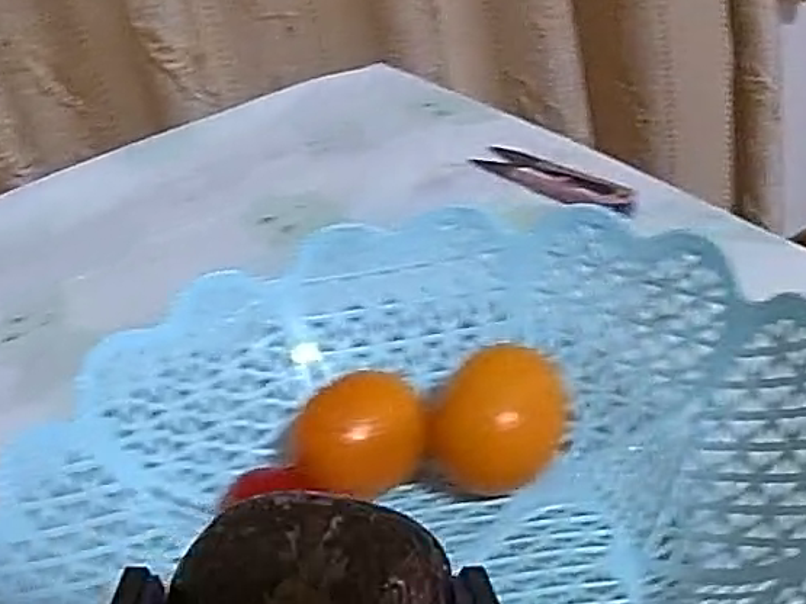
(1) From where this photo was taken, how far away is the blue lattice basket located at x=697, y=549 in centimetres?
Solution: 20.2 cm
(2) Set the gripper width for the tomato located at x=495, y=424: how wide is it in centimetres?
Solution: 3.4 cm
